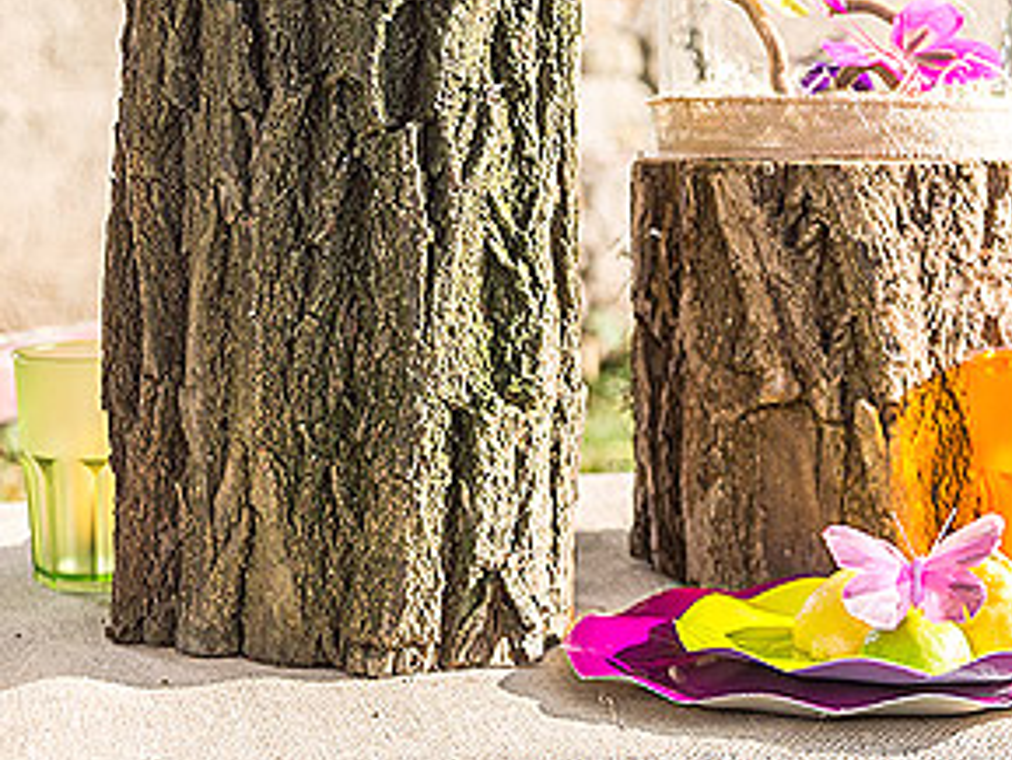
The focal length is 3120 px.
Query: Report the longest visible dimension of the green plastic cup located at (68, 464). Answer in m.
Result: I'd put the green plastic cup located at (68, 464) at 0.116 m.
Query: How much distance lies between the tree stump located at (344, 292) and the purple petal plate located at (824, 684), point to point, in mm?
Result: Somewhere around 267 mm.
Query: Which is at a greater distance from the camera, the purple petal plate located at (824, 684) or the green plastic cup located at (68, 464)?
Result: Probably the green plastic cup.
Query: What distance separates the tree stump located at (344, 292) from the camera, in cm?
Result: Its depth is about 135.7 cm.
